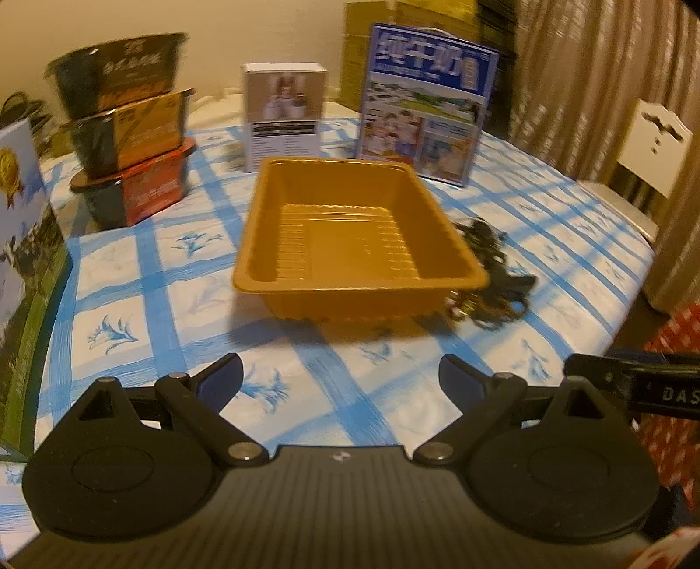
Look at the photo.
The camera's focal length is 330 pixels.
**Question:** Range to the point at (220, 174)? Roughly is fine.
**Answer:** about 53 centimetres

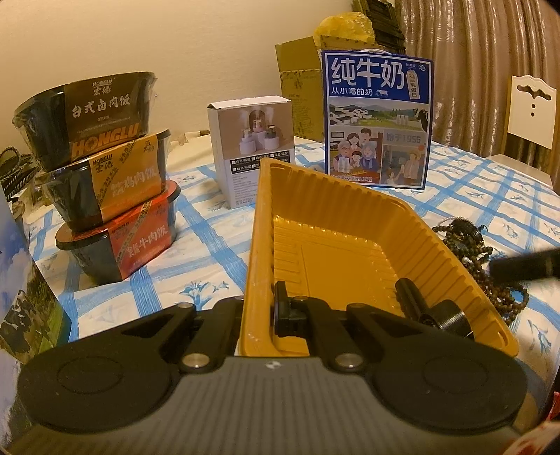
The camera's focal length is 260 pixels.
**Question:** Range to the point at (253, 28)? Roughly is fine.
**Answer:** about 105 centimetres

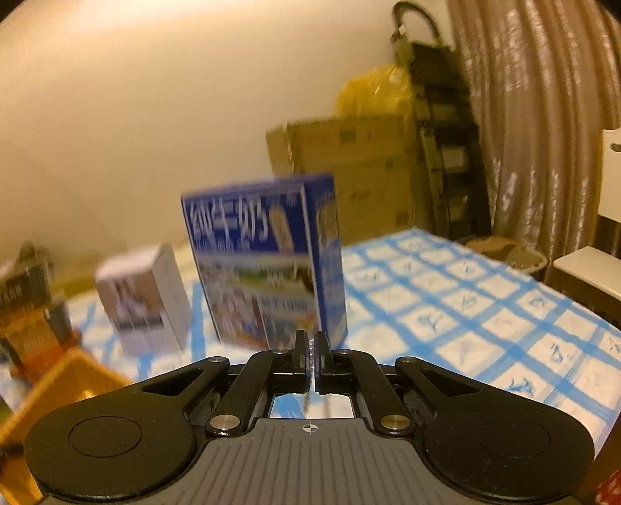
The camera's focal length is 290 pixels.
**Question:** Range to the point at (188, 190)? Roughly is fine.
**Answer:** about 116 centimetres

